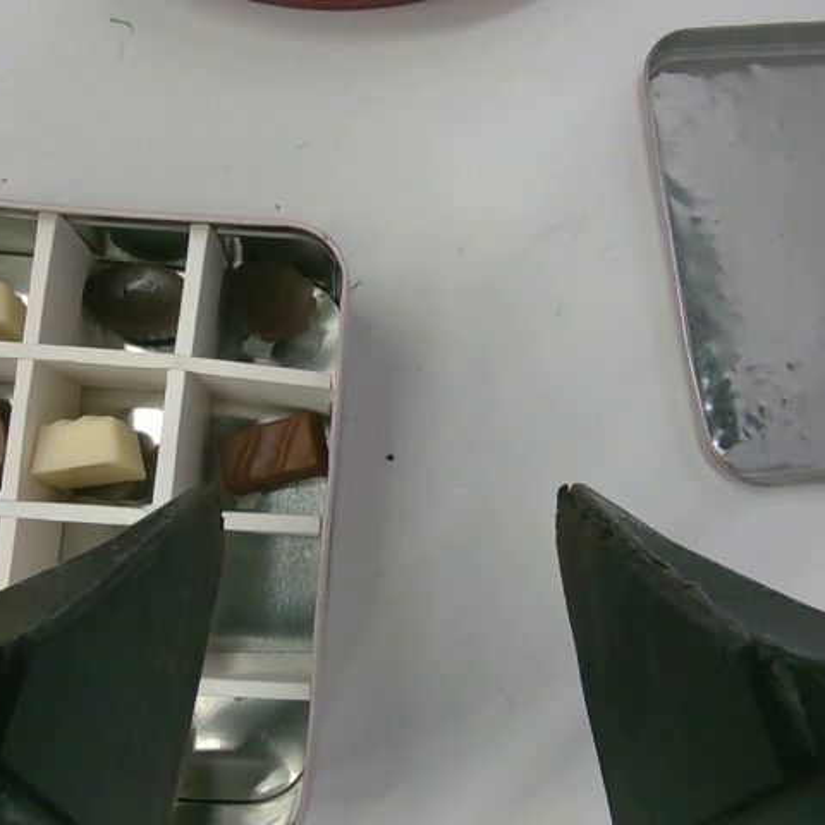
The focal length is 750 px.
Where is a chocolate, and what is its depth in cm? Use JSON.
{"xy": [274, 454], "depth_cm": 23.7}
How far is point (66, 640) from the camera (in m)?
0.079
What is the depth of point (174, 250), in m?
0.241
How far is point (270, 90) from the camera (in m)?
0.289
